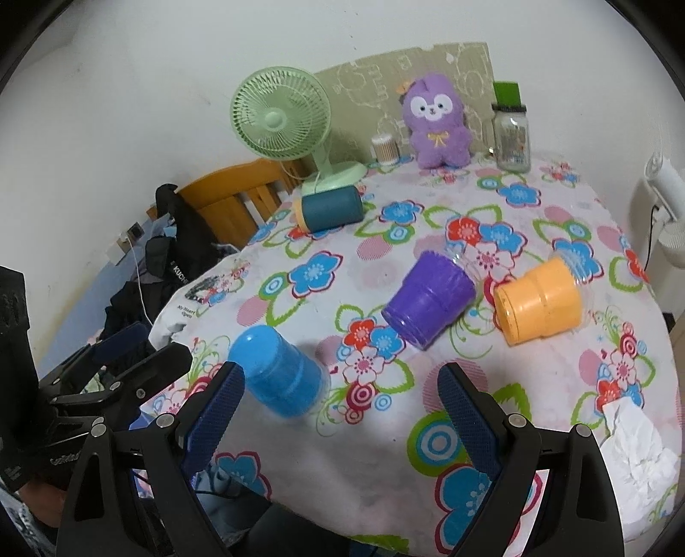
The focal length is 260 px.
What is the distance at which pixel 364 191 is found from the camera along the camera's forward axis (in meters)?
0.523

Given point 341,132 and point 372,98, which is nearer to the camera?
point 372,98

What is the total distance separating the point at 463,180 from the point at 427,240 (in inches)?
7.93

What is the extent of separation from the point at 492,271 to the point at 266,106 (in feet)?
1.589

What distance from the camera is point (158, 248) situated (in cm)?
86.5

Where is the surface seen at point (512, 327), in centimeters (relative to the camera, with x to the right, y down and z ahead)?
(13.9, 2.7, 17.9)

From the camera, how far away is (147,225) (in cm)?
111.7

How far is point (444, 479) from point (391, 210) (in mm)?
402

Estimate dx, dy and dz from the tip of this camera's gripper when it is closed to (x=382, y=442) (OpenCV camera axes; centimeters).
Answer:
(3.3, 8.8, 6.3)

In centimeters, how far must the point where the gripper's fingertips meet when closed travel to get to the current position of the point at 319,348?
15.9

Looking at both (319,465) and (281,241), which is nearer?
(319,465)

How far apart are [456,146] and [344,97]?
0.307m

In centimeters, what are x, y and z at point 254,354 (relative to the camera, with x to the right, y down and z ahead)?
(-6.9, 5.0, 20.1)

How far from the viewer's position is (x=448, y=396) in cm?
10.0

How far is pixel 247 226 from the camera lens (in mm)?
958

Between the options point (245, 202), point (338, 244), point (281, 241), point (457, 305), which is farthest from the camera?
point (245, 202)

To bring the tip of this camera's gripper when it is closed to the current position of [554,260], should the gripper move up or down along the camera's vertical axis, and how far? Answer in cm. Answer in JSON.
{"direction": "up", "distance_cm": 6.5}

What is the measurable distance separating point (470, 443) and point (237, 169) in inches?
35.43

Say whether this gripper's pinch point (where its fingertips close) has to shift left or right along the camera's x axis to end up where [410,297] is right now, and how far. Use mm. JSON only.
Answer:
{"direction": "right", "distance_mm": 59}

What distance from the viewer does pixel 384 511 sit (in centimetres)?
14.9

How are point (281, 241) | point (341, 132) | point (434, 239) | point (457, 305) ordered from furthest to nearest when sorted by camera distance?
point (341, 132) > point (281, 241) > point (434, 239) > point (457, 305)

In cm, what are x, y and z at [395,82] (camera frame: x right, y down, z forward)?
(12.9, -49.3, 46.0)

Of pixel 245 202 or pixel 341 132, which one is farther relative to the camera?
pixel 245 202

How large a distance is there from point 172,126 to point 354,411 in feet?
3.539

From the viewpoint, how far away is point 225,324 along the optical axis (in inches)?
14.72

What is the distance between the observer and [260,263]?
461mm

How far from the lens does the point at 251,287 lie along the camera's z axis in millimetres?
416
